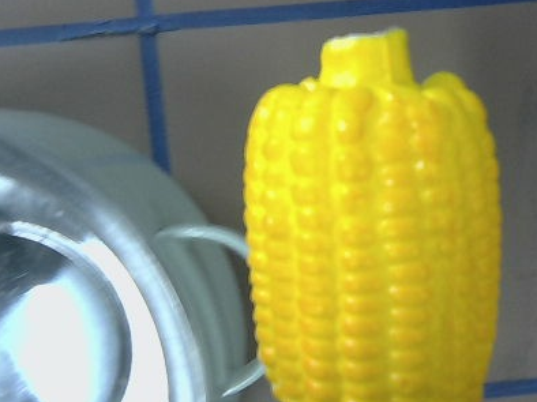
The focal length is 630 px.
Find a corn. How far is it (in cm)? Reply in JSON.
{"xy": [371, 274], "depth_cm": 10.7}
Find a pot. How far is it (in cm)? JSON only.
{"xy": [25, 329], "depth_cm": 34.7}
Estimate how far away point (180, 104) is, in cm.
37.6
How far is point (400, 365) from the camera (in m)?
0.110
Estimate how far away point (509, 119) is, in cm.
38.2
